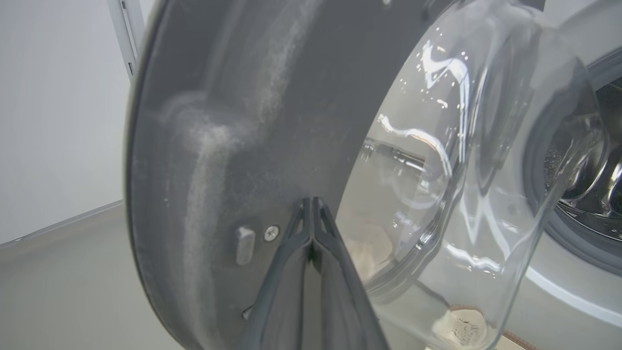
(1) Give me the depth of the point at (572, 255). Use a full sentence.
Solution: The point at (572, 255) lies at roughly 13.6 inches from the camera.
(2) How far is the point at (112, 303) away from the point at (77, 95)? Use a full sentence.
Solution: The segment joining the point at (112, 303) and the point at (77, 95) has a length of 19.6 inches.
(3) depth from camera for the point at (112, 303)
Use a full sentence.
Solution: Measured from the camera, the point at (112, 303) is 21.1 inches away.
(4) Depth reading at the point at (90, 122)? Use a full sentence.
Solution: The point at (90, 122) is at a depth of 23.4 inches.
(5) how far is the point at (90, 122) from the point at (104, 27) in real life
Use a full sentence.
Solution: The 3D distance between the point at (104, 27) and the point at (90, 122) comes to 9.2 inches.
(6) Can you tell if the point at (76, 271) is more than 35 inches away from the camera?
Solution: No.
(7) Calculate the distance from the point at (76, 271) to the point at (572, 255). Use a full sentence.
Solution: Taking depth into account, the point at (76, 271) and the point at (572, 255) are 40.9 inches apart.
